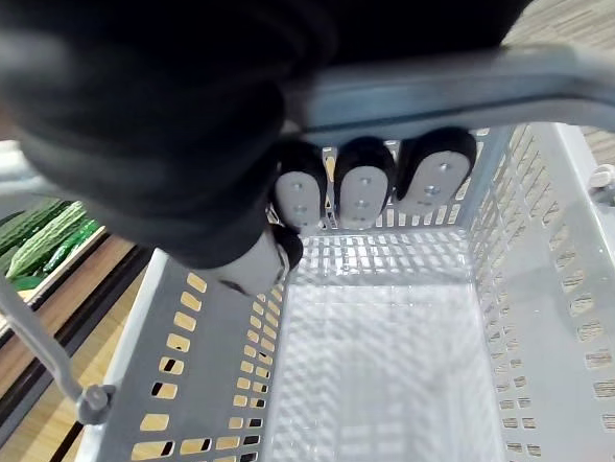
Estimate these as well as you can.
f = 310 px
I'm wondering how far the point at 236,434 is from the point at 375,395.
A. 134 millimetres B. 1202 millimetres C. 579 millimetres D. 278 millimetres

A

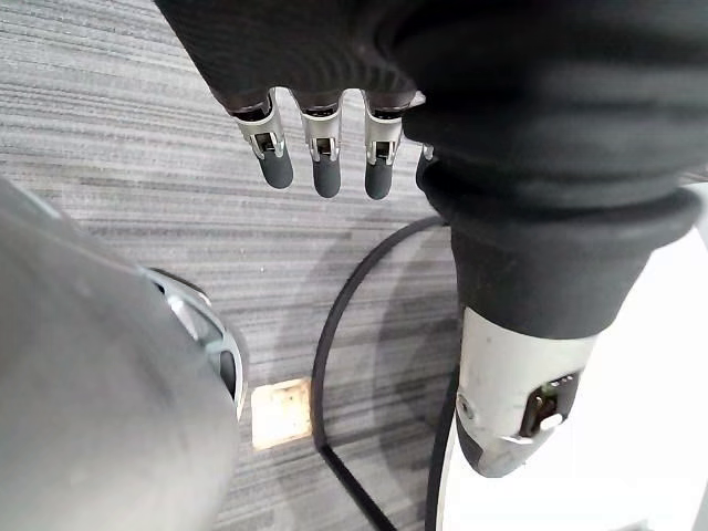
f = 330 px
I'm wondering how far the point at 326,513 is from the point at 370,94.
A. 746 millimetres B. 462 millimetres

A

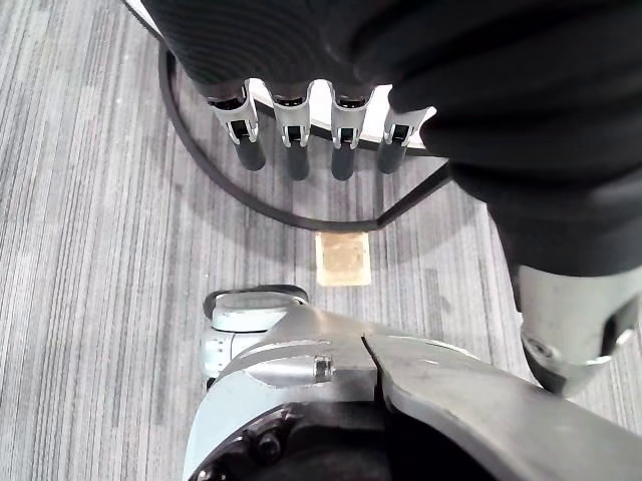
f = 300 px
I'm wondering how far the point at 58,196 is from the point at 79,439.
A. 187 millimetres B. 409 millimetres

B

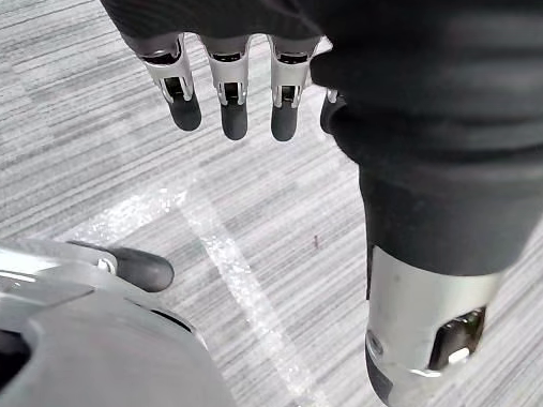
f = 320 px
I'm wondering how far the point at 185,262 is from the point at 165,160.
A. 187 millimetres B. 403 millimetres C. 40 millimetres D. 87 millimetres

A

